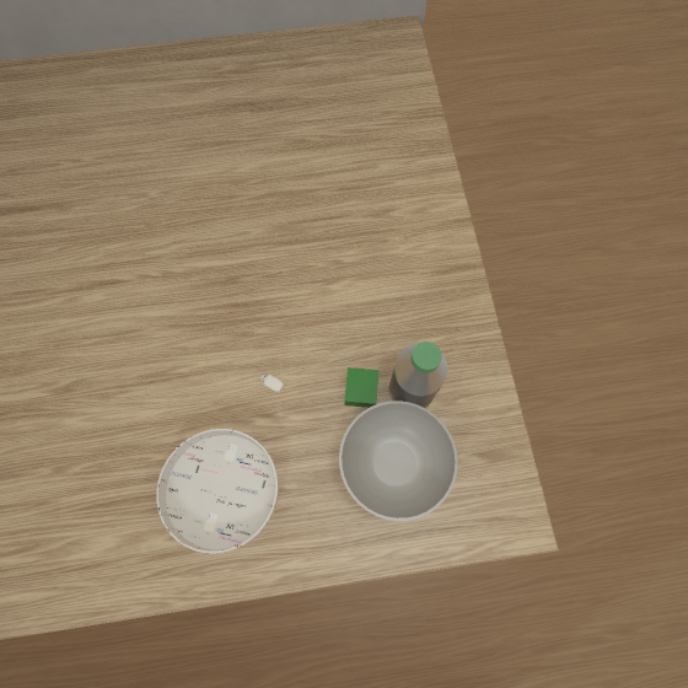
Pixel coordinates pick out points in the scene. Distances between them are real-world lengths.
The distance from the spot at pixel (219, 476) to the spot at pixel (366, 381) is 20.6 centimetres.
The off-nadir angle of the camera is 20°.
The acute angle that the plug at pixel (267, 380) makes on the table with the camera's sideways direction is 30°.
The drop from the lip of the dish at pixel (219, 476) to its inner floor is 2.3 centimetres.
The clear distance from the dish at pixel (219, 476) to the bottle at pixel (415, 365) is 16.1 centimetres.
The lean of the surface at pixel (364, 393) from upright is 90°.
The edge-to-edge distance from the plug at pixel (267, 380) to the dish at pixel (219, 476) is 6.5 centimetres.
